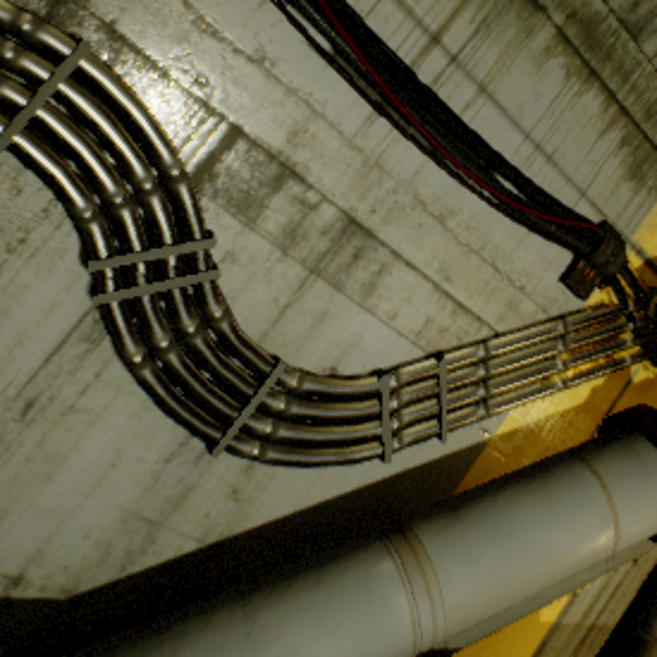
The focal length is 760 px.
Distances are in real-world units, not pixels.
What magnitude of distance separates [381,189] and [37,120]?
1372 mm

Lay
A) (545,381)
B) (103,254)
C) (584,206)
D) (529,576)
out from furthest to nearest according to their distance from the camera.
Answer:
(545,381)
(584,206)
(529,576)
(103,254)

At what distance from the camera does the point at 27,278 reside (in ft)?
9.51

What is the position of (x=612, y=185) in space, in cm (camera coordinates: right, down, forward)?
(148, -74, 378)

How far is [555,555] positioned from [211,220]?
206 centimetres

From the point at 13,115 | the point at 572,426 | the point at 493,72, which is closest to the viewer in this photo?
the point at 13,115

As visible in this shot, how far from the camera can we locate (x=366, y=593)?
3.26 metres

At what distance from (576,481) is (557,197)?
133 centimetres

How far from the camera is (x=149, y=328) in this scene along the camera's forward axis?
120 inches

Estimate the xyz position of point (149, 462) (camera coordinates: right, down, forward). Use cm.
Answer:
(-70, 50, 339)

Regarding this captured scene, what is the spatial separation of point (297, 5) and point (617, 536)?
2.73 metres

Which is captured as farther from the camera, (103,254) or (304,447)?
(304,447)

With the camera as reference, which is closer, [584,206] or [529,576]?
[529,576]

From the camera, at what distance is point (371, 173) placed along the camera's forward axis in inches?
127

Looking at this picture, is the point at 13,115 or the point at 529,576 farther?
the point at 529,576

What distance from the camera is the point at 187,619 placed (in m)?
3.20

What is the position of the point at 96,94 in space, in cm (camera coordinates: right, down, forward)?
(-80, -82, 266)

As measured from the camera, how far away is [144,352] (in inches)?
122

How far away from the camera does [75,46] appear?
254 cm

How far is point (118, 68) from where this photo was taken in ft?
8.82

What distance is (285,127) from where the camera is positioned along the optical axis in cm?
300

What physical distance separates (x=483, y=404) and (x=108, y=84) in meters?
2.34

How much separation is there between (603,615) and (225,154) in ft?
12.7
